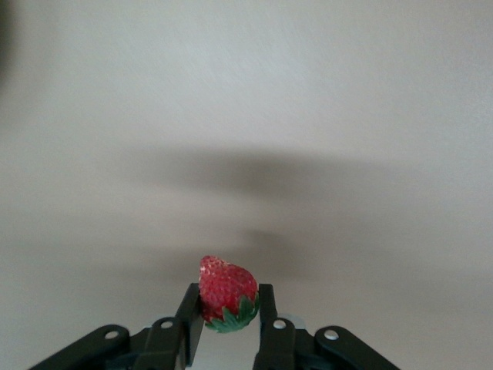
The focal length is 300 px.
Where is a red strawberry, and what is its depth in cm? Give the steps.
Pixel: (228, 288)
Edges: (228, 263), (228, 331)
Size in the image = 331 - 263 = 68 px
Physical size: about 3.2 cm
Distance = focal length * physical size / size in the image = 300 * 3.2 / 68 = 14.1 cm
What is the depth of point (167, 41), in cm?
20.9
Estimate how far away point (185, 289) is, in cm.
25.6
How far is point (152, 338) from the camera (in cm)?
10.7
